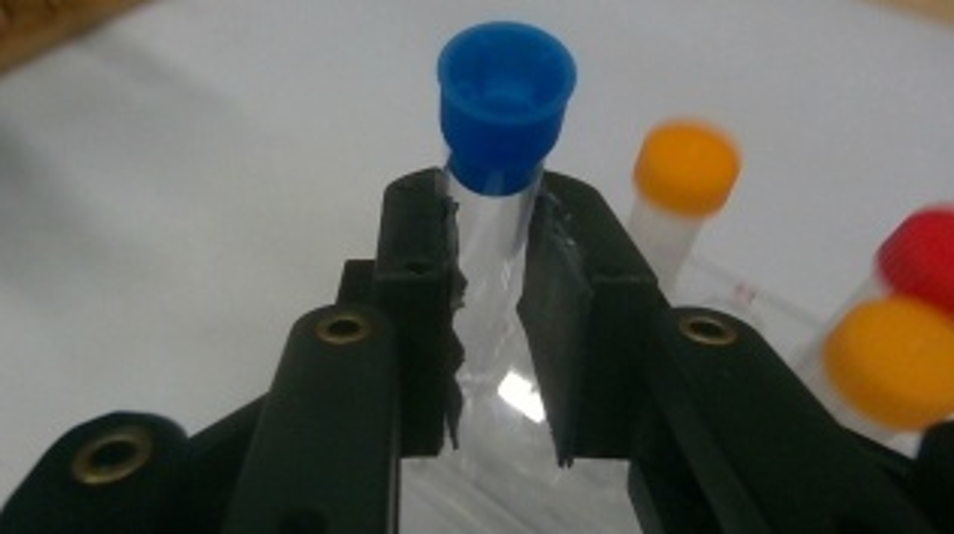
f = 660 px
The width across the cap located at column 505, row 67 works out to 1.2 cm.
